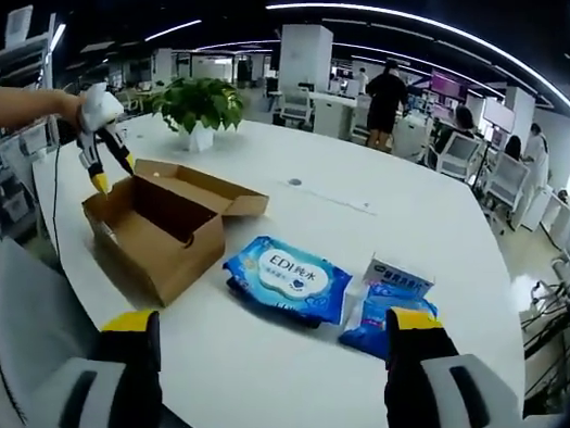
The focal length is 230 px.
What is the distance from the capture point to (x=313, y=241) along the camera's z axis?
0.46 meters

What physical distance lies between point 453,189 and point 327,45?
5.62 meters

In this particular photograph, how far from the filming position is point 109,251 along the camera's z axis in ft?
1.13

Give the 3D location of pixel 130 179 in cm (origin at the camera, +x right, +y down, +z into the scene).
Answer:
(-35.9, -8.1, 44.4)

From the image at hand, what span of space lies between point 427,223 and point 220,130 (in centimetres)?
101.9

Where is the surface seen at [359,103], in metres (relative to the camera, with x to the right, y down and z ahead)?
(1.060, -1.526, 2.805)

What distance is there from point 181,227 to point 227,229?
0.310 ft

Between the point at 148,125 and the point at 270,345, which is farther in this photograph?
the point at 148,125

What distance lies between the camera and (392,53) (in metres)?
4.54

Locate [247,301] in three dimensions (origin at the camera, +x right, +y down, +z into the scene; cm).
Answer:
(-5.7, 13.3, 32.7)

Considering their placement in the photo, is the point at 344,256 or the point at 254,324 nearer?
the point at 254,324

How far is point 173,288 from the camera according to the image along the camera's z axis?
29.6 centimetres

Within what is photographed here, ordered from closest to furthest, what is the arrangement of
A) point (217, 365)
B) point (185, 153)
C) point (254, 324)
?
point (217, 365), point (254, 324), point (185, 153)

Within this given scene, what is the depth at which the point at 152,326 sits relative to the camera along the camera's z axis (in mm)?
82

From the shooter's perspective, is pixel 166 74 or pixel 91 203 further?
pixel 166 74

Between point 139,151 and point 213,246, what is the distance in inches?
30.18

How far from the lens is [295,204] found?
0.56m

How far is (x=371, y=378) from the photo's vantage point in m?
0.23

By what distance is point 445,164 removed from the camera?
6.597 feet

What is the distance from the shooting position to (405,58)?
448.5 centimetres

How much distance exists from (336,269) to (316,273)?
3.4cm

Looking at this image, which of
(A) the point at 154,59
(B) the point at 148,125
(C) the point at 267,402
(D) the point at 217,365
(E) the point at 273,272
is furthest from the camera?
(A) the point at 154,59

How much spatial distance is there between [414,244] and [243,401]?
18.21 inches
